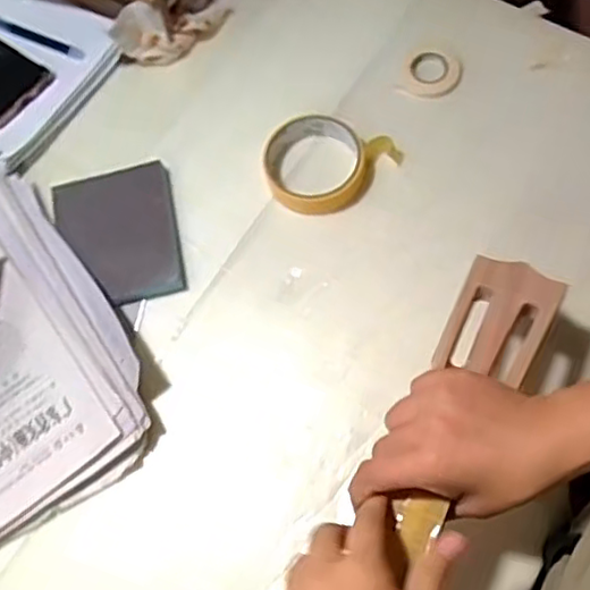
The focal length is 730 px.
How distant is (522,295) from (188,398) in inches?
10.56

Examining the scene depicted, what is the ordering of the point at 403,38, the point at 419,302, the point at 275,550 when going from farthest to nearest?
the point at 403,38 → the point at 419,302 → the point at 275,550

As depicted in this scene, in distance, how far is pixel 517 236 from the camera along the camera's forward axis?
586 millimetres

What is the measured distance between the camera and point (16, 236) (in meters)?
0.632

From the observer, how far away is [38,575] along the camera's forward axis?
0.542 meters

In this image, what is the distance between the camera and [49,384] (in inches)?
22.71

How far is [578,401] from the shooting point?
1.302 ft

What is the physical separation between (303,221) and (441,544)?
317 mm

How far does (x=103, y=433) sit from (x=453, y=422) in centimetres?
27.9

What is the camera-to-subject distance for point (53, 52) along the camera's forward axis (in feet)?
2.307

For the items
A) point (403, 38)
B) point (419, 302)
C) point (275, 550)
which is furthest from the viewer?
point (403, 38)

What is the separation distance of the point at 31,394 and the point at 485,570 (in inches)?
14.27

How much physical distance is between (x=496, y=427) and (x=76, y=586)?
0.333 metres

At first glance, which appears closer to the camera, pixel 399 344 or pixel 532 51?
pixel 399 344

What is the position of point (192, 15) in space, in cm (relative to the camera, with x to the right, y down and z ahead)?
(-9.3, -25.8, 69.4)

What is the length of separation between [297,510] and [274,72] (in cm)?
38.7

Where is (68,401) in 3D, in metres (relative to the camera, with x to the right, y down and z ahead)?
(-0.169, 0.081, 0.569)

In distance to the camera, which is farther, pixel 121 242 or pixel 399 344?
pixel 121 242

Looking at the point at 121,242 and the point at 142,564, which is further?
the point at 121,242

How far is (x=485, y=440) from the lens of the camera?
0.390 metres

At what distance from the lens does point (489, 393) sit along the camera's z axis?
41.3 centimetres

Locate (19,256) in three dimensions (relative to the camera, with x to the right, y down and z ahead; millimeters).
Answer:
(-223, -30, 623)

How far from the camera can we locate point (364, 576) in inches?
13.98
